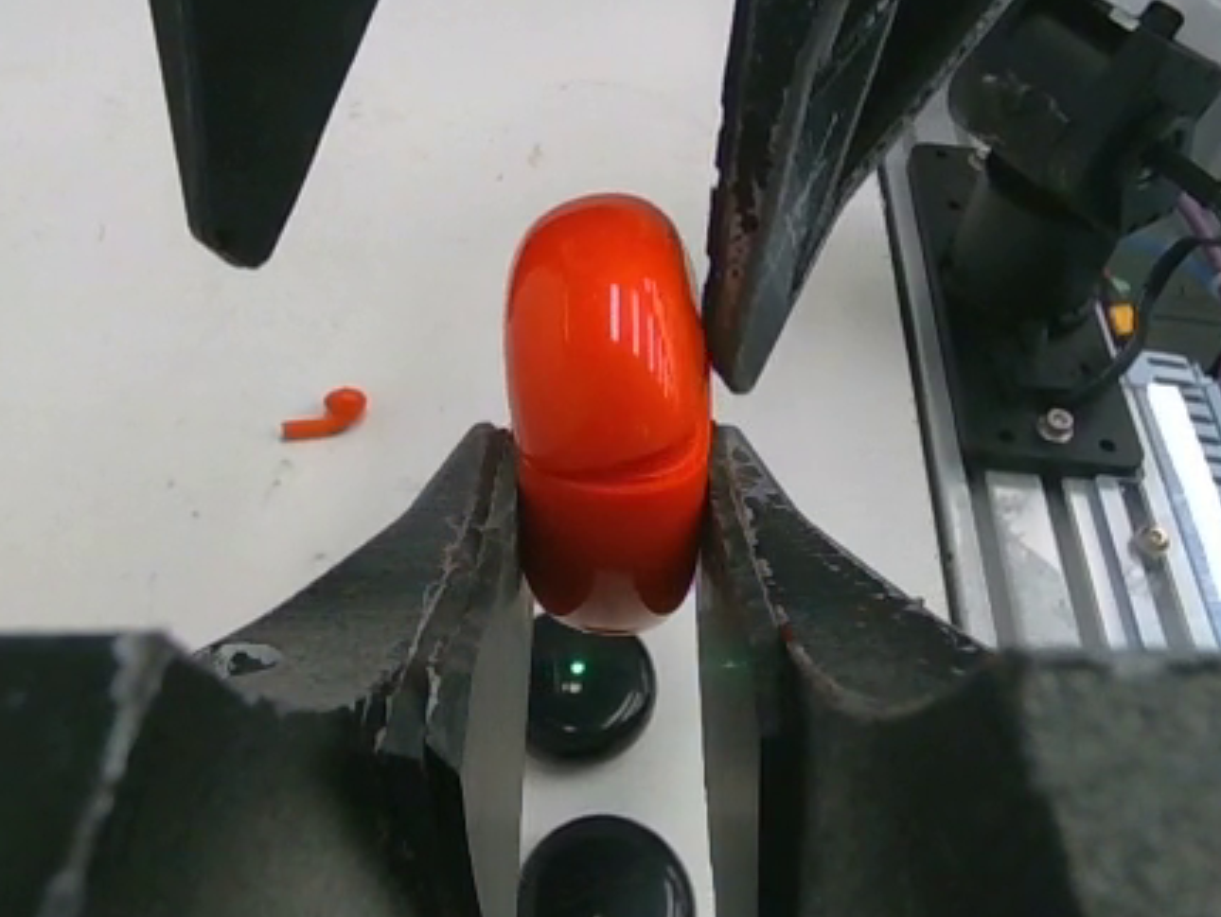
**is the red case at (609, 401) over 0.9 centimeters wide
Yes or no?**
Yes.

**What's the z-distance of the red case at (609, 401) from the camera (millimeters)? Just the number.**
113

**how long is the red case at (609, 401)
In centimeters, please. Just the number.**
4.9

